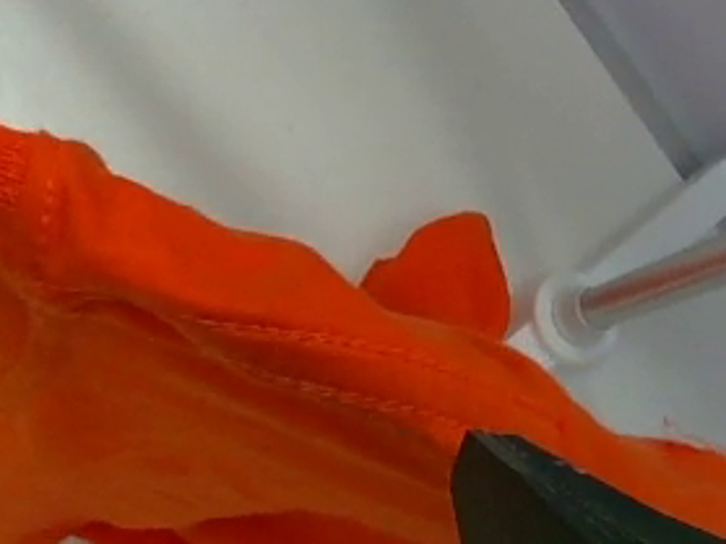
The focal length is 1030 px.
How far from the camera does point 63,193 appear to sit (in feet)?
0.504

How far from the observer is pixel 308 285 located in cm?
16.2

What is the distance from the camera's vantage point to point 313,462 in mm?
196

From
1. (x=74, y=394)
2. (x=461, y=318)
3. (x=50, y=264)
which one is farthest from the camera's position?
(x=461, y=318)

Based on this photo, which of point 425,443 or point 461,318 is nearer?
point 425,443

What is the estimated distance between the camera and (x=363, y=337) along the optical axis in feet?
0.526

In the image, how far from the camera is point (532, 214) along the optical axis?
2.126 feet

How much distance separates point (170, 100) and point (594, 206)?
0.277 meters

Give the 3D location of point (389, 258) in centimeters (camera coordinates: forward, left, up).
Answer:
(58.3, -1.3, 0.7)

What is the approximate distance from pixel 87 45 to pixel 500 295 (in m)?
0.261

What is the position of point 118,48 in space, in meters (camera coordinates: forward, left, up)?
(0.549, 0.133, 0.122)

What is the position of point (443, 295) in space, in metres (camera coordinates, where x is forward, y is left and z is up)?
(0.564, -0.041, -0.013)

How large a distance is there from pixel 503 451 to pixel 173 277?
0.183ft

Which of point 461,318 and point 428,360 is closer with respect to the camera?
point 428,360

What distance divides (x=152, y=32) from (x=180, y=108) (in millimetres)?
45

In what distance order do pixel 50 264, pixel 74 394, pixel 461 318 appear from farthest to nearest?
pixel 461 318, pixel 74 394, pixel 50 264

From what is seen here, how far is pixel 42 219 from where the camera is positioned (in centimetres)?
15.2

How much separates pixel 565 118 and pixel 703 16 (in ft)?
0.326

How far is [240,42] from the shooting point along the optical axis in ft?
1.915

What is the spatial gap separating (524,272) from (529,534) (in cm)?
52.4

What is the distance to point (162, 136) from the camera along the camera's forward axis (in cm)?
55.0

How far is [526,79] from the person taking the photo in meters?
0.669

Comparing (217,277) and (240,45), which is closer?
(217,277)
